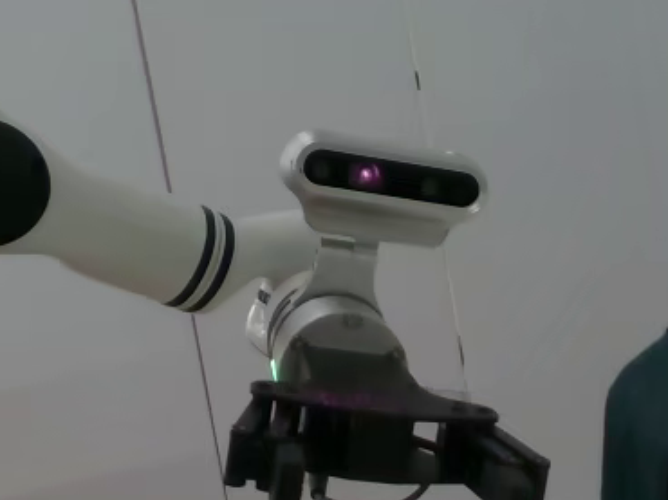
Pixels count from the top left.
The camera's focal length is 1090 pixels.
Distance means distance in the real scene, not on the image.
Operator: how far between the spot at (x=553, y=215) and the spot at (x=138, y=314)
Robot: 0.62 meters
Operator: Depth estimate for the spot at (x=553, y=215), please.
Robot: 1.48 meters
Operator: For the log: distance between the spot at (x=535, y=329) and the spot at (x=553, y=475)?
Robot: 0.22 meters
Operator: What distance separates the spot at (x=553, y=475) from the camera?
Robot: 1.55 meters
